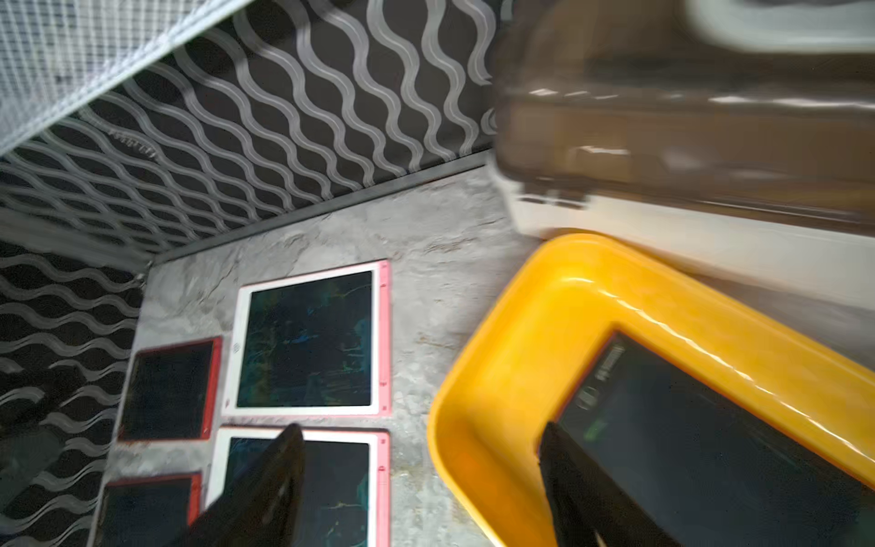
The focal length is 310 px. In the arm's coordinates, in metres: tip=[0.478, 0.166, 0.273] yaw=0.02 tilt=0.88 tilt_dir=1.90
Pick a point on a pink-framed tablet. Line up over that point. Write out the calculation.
Pink-framed tablet: at (311, 338)
Where the gripper would land: (512, 408)
Gap right in the image ≈ -0.274 m
Gap up in the image ≈ 0.082 m
Image right, in the arm's axes = (cos(yaw), sin(yaw)) = (cos(0.02), sin(0.02)) = (1.000, 0.020)
Image up, in the arm's axes = (-sin(yaw), cos(yaw)) = (-0.020, 1.000)
Move = gap right × image right + gap up × image up = -0.274 × (1.000, 0.020) + 0.082 × (-0.020, 1.000) = (-0.276, 0.077) m
Target = tip + move = (0.478, 0.166) + (-0.276, 0.077) = (0.202, 0.243) m
Length of the move = √((-0.276)² + 0.077²) = 0.287 m
Lined up before moving (within 0.02 m)? 0.287 ≥ 0.02, so no
